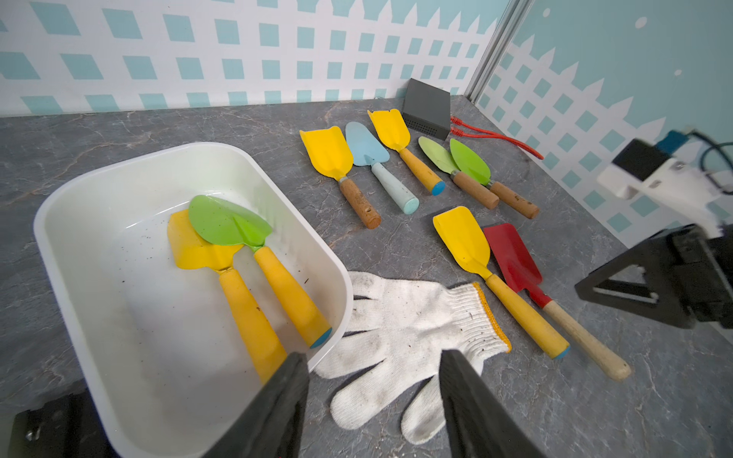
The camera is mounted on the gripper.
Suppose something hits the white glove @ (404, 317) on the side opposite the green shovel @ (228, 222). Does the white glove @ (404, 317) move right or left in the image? left
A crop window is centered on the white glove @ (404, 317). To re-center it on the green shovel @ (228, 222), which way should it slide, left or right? left
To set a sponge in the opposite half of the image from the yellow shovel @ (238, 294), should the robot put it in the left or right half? right
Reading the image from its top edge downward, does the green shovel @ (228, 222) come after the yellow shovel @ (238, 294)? no
